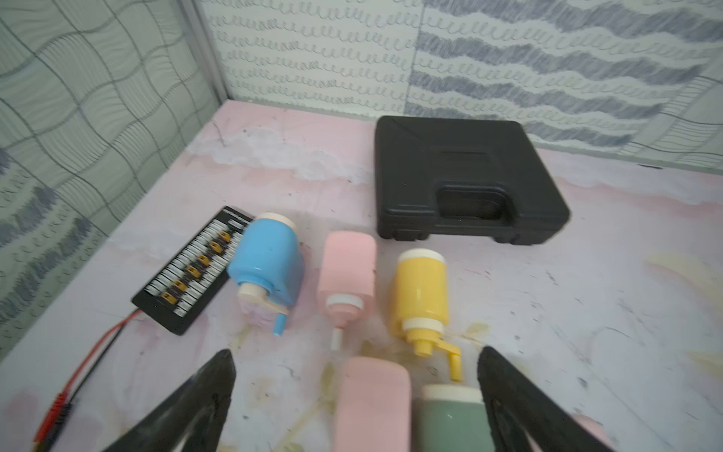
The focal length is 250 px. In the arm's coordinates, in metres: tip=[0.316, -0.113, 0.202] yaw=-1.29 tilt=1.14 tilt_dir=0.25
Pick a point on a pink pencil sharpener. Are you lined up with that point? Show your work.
Pink pencil sharpener: pixel (372, 403)
Where the gripper would land if lowered vertically: (348, 396)
Error right in the picture ≈ 0.016 m
Error up in the picture ≈ -0.005 m
Picture right, in the arm's axes = (cos(yaw), sin(yaw)) = (cos(-1.29), sin(-1.29)) = (0.277, -0.961)
Picture up, in the arm's axes = (-sin(yaw), cos(yaw)) = (0.961, 0.277)
Move = error right · picture right + error up · picture up = 0.016 · (0.277, -0.961) + (-0.005) · (0.961, 0.277) = (0.000, -0.017) m
Target = tip + move = (0.316, -0.113) + (0.000, -0.017) = (0.316, -0.130) m
Length of the move = √(0.000² + (-0.017)²) = 0.017 m
Lined up (within 0.02 m)? 0.017 < 0.02, so yes
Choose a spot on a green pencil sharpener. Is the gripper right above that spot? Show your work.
Green pencil sharpener: pixel (454, 418)
Where the gripper would land if lowered vertically: (348, 396)
Error right in the picture ≈ 0.072 m
Error up in the picture ≈ -0.013 m
Picture right, in the arm's axes = (cos(yaw), sin(yaw)) = (cos(-1.29), sin(-1.29)) = (0.277, -0.961)
Picture up, in the arm's axes = (-sin(yaw), cos(yaw)) = (0.961, 0.277)
Move = error right · picture right + error up · picture up = 0.072 · (0.277, -0.961) + (-0.013) · (0.961, 0.277) = (0.007, -0.073) m
Target = tip + move = (0.316, -0.113) + (0.007, -0.073) = (0.323, -0.186) m
Length of the move = √(0.007² + (-0.073)²) = 0.073 m
Lined up (within 0.02 m)? 0.073 ≥ 0.02, so no
